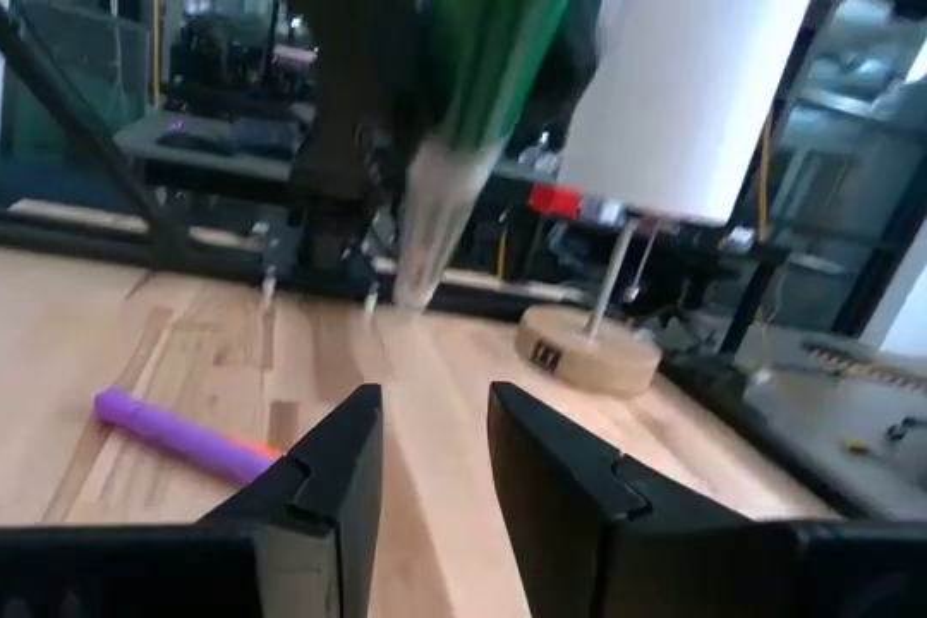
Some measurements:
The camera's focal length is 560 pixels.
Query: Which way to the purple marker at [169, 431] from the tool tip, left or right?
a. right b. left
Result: b
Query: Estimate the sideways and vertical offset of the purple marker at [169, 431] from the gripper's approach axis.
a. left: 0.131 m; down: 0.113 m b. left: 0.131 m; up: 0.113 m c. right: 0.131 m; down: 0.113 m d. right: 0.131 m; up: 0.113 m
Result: a
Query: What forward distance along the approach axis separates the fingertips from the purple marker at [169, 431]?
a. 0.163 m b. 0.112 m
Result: a
